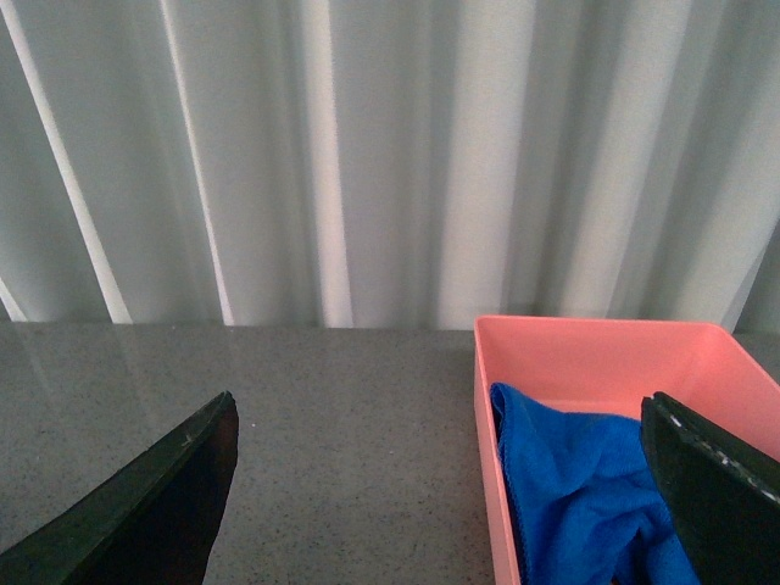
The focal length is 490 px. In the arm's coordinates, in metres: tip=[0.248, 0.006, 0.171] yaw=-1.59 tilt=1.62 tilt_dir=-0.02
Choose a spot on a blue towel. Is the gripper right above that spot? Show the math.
Blue towel: pixel (573, 486)
Spot straight below the gripper: below the image
Offset right in the image ≈ 0.122 m
Offset up in the image ≈ 0.171 m
Image right, in the arm's axes = (cos(yaw), sin(yaw)) = (cos(-1.59), sin(-1.59)) = (-0.019, -1.000)
Image up, in the arm's axes = (-sin(yaw), cos(yaw)) = (1.000, -0.019)
Move = offset right × image right + offset up × image up = 0.122 × (-0.019, -1.000) + 0.171 × (1.000, -0.019) = (0.169, -0.125) m
Target = tip + move = (0.248, 0.006) + (0.169, -0.125) = (0.417, -0.119) m
Distance to move = √(0.169² + (-0.125)²) = 0.210 m
Lined up (within 0.02 m)? 0.210 ≥ 0.02, so no
